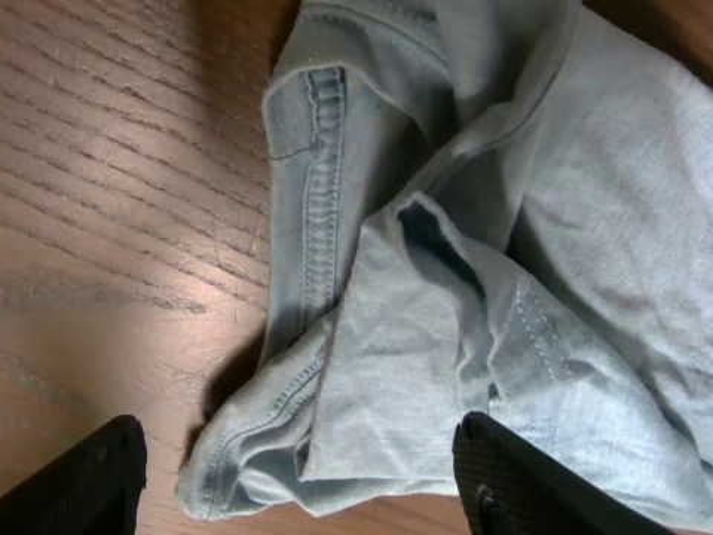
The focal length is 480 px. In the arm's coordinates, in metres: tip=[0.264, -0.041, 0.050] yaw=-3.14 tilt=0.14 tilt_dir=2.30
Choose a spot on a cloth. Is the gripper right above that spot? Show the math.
Cloth: at (523, 187)
Where the gripper would land: (280, 274)
Offset right in the picture ≈ 0.066 m
Offset up in the picture ≈ 0.030 m
Picture right, in the arm's axes = (cos(yaw), sin(yaw)) = (cos(-3.14), sin(-3.14)) = (-1.000, -0.002)
Picture up, in the arm's axes = (-sin(yaw), cos(yaw)) = (0.002, -1.000)
Move = offset right · picture right + offset up · picture up = 0.066 · (-1.000, -0.002) + 0.030 · (0.002, -1.000) = (-0.066, -0.030) m
Goal = tip + move = (0.264, -0.041) + (-0.066, -0.030) = (0.198, -0.071) m
Length of the move = √((-0.066)² + (-0.030)²) = 0.072 m
Lined up (within 0.02 m)? 0.072 ≥ 0.02, so no
